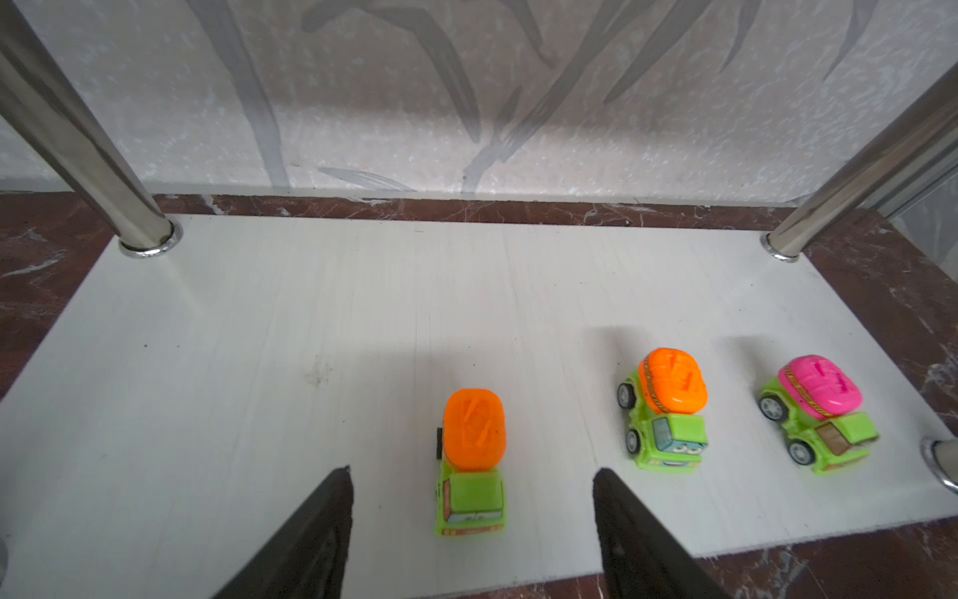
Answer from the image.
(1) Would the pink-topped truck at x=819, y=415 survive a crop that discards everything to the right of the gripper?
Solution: No
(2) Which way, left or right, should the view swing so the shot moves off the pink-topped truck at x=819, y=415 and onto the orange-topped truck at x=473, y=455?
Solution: Left
